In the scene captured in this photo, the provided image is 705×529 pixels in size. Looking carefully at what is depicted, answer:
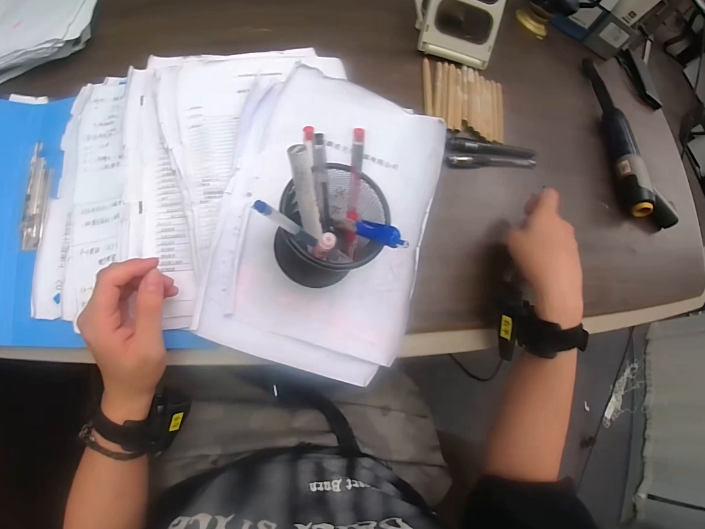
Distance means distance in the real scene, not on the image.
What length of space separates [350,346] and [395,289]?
2.93 inches

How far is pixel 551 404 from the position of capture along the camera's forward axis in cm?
36.4

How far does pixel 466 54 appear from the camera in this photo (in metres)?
0.511

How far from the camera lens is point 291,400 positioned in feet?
1.645

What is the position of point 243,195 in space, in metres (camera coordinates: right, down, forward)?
(-0.108, -0.071, 0.389)

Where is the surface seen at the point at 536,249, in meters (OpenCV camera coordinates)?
(0.183, -0.017, 0.366)

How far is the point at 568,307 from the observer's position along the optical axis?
1.142 feet

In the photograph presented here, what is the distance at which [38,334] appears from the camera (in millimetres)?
311

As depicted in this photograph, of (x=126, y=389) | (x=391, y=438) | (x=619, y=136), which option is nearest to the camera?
(x=126, y=389)

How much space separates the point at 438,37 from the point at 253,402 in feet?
1.845

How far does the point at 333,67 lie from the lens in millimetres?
467

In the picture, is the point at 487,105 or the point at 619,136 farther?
the point at 619,136

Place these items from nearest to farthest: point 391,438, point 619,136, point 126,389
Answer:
point 126,389 < point 391,438 < point 619,136

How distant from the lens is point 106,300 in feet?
0.851

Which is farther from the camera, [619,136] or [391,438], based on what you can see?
[619,136]

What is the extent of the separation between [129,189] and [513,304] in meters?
0.415

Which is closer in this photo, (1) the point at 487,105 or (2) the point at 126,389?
(2) the point at 126,389

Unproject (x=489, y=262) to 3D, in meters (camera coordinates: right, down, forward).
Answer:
(0.167, -0.005, 0.468)

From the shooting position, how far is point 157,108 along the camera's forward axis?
37.9cm

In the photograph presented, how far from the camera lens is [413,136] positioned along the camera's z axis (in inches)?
17.81

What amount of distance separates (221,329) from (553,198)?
387mm

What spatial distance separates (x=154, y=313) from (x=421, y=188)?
30.6 centimetres

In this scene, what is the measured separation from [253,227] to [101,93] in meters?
0.254
